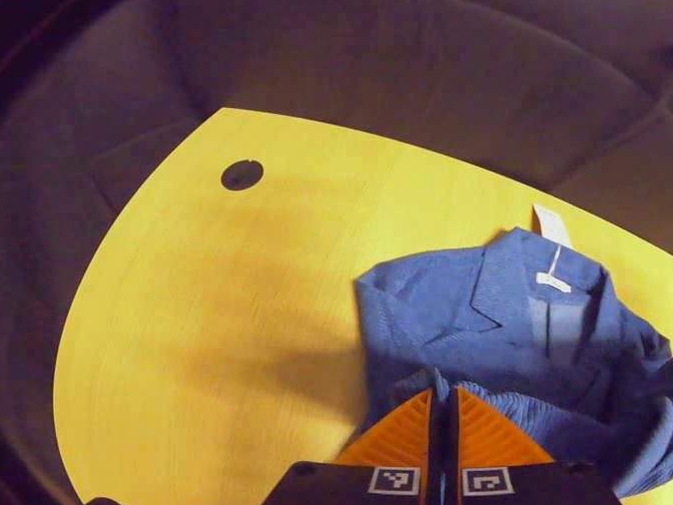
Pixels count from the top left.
What's the depth to pixel (269, 489)?
Answer: It's 21.1 cm away.
Need depth of pixel (217, 296) from the camera.
Answer: Roughly 31.4 cm from the viewpoint.
i need the depth for pixel (327, 330)
Answer: Maybe 29.5 cm.
Is pixel (212, 481) nearer the camera than pixel (474, 487), or is it the reverse?
Answer: Pixel (474, 487).
the depth at pixel (546, 466)?
Answer: 5.4 cm or so.
Say the depth of pixel (255, 405).
Answer: About 25.7 cm from the camera.
Not the pixel distance, the real one: how far is pixel (546, 466) from pixel (327, 330)?
Answer: ~24.9 cm
